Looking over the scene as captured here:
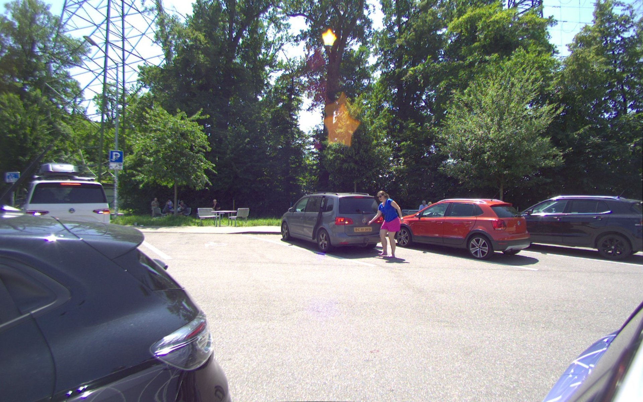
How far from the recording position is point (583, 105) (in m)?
21.4

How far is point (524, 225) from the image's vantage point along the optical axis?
27.3 ft

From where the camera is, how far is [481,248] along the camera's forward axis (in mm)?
8199

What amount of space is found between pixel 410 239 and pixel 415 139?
16344 millimetres

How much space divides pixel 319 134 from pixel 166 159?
1384cm

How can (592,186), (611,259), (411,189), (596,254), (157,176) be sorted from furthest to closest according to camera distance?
(411,189) > (592,186) > (157,176) > (596,254) > (611,259)

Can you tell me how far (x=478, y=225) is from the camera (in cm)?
837

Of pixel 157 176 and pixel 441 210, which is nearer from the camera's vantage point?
pixel 441 210

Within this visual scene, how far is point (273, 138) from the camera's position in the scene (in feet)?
86.7

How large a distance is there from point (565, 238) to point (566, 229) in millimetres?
237

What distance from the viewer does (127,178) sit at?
98.2ft

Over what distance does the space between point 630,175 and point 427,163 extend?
37.6 feet

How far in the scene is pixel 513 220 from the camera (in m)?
8.13

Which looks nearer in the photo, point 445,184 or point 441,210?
point 441,210

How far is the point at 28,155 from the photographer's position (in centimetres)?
2573

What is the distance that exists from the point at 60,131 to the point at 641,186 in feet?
199

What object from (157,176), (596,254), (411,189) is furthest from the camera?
(411,189)

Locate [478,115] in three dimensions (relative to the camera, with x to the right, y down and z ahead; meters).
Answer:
(8.58, -4.17, 17.75)

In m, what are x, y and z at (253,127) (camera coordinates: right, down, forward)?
(-5.68, -6.01, 29.67)

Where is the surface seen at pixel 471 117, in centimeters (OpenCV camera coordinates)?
(813, -404, 1755)

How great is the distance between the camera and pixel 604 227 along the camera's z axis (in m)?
8.55

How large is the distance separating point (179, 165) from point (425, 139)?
18.8m

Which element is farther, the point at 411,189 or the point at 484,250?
the point at 411,189
